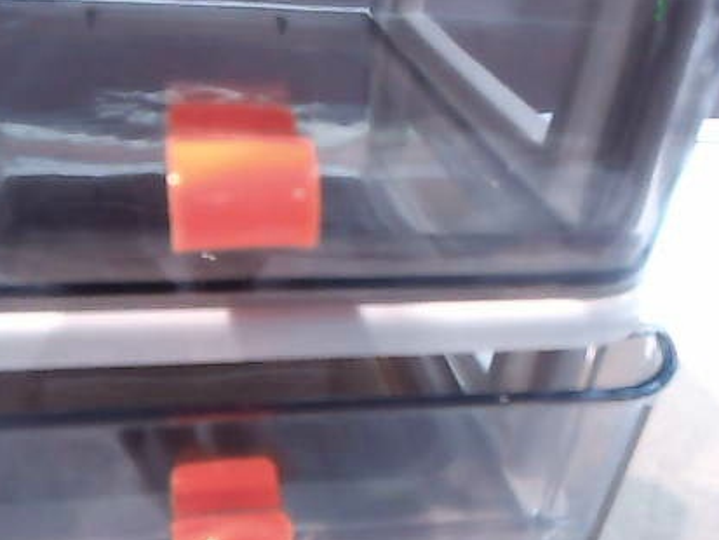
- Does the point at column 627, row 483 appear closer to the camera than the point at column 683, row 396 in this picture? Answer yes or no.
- yes
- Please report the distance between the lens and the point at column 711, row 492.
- 167mm
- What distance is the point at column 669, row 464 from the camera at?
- 174mm
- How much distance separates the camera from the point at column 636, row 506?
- 163mm
